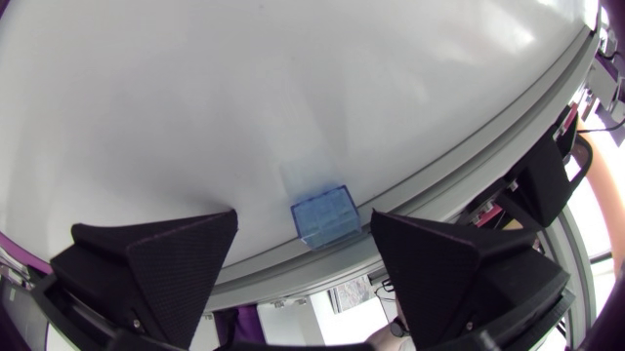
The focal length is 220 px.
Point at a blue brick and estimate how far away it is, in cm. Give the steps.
Position in the image: (327, 216)
Edges: (297, 230), (355, 206)
Apparent size = √((355 - 297)² + (230 - 206)²) = 63 px
Physical size ≈ 3.2 cm
Distance = focal length × physical size / apparent size = 220 × 3.2 / 63 = 11.2 cm
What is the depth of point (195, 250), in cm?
6.8
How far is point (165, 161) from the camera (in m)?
0.075
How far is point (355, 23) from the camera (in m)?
0.057
